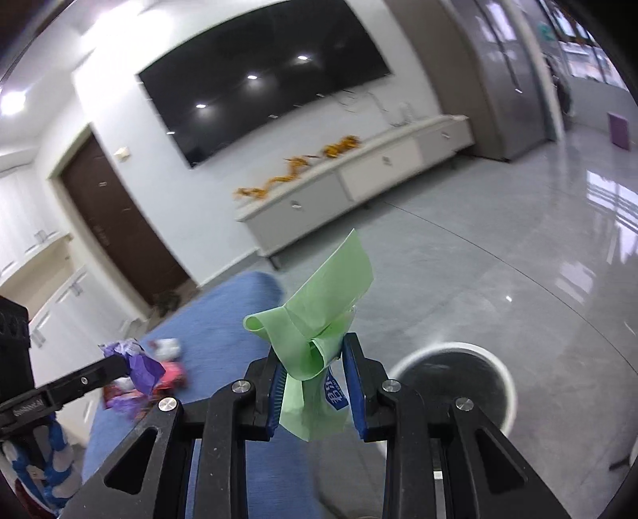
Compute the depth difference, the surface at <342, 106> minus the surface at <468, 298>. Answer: 2.2 feet
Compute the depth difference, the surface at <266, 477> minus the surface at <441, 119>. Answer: -3.8 feet
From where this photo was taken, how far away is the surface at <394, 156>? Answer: 4.5 feet
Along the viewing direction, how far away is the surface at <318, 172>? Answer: 4.4 feet
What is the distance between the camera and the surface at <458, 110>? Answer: 4.5 feet
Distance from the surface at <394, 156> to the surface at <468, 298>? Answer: 3.5 feet
